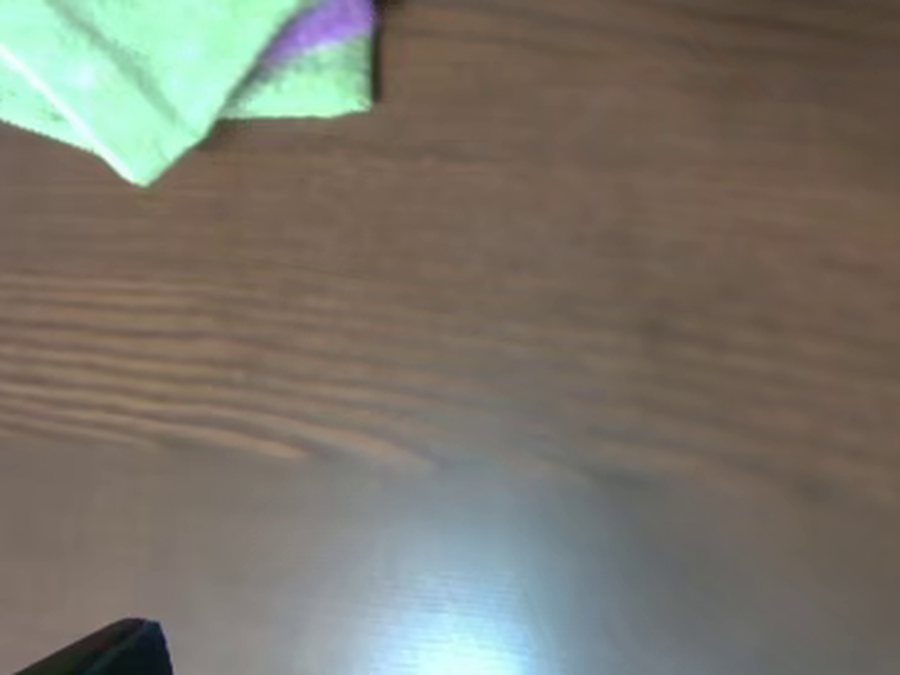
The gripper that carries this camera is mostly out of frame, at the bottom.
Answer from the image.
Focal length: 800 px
Relative move from jaws to the magenta cloth at x=339, y=18, in centimetres? Roughly is fine. Number only. Positive means right and down and forward.
(-8, -6, 30)
